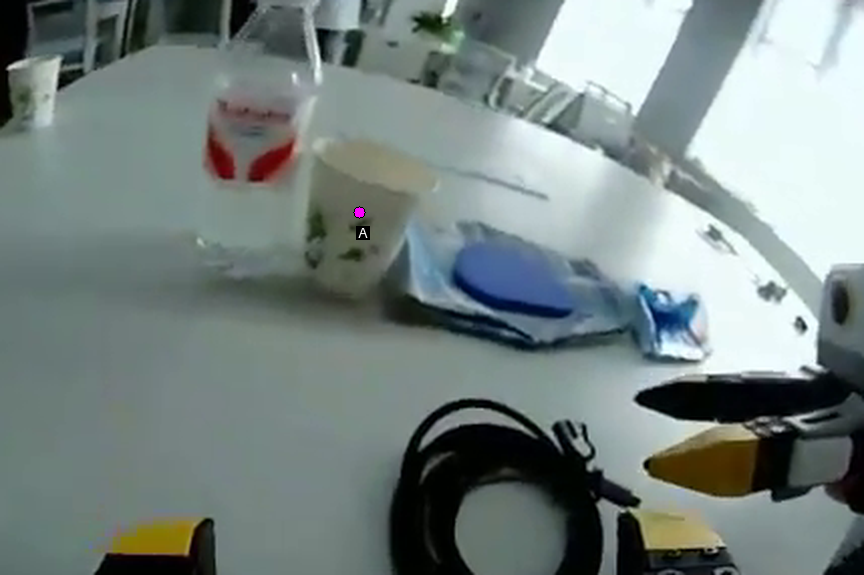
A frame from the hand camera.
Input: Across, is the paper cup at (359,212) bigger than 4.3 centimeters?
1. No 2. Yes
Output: 2
